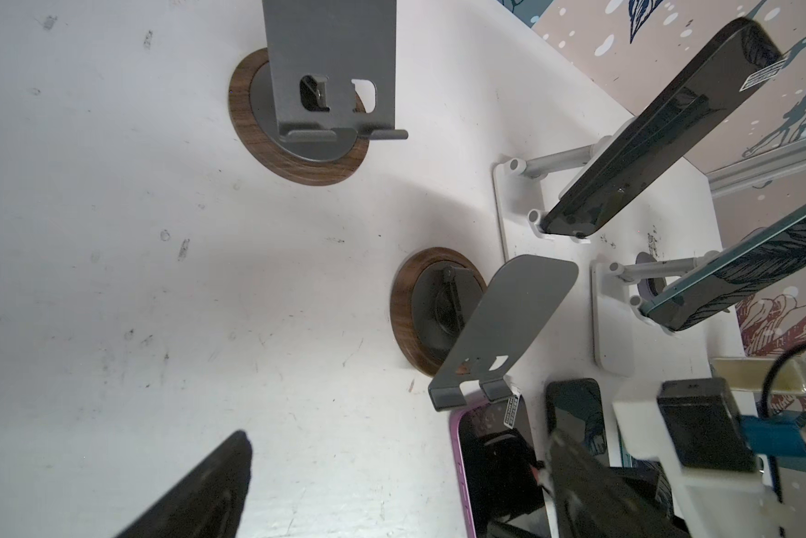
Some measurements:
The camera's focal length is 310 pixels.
### How far is the purple-edged phone at 491,437 from the end of the gripper fingers? Roughly is fine.
16 cm

